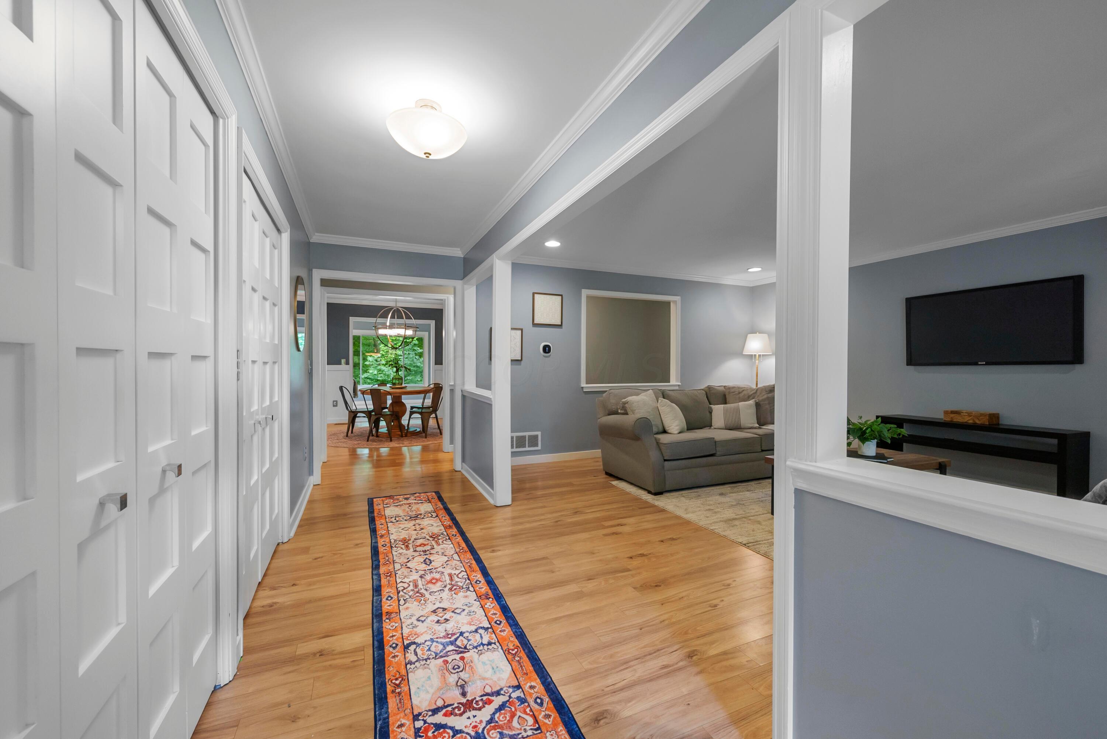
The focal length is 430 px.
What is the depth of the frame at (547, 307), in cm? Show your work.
Endpoints: (547, 293), (547, 325)
Physical span ≈ 39.3 cm
Apparent span = 325 − 293 = 32 px
Depth = focal length × physical span ÷ apparent span = 430 × 39.3 ÷ 32 = 528.1 cm
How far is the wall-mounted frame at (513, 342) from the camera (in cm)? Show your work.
Endpoints: (490, 326), (490, 362)
Physical span ≈ 41.4 cm
Apparent span = 362 − 326 = 36 px
Depth = focal length × physical span ÷ apparent span = 430 × 41.4 ÷ 36 = 494.5 cm
